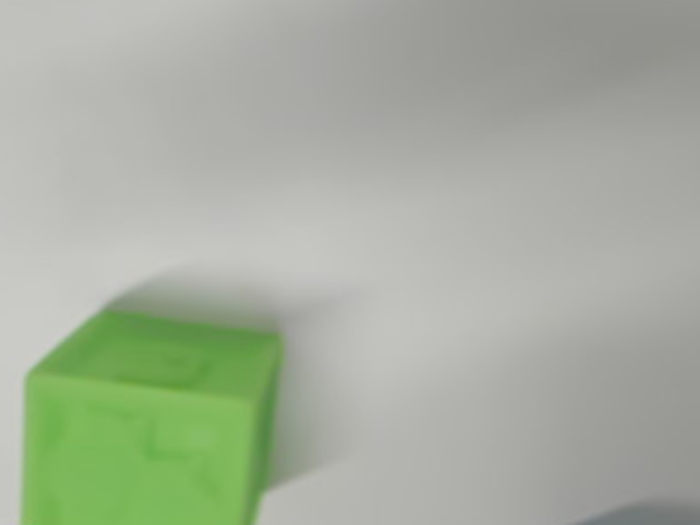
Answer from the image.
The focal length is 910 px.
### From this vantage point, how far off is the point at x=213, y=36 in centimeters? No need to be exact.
Approx. 25 cm

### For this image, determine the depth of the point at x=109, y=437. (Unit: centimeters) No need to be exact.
Approx. 23 cm

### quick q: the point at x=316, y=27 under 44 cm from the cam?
Yes

